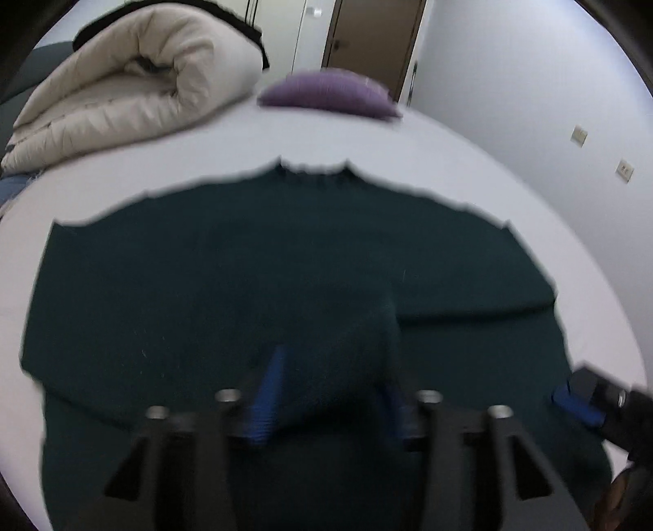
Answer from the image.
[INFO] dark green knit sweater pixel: x=229, y=278
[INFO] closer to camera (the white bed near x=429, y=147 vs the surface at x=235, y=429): The surface at x=235, y=429
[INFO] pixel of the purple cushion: x=331, y=94
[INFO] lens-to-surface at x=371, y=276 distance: 19.7cm
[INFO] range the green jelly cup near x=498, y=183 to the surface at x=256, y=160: Can't see any green jelly cup
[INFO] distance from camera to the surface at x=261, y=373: 9.8cm
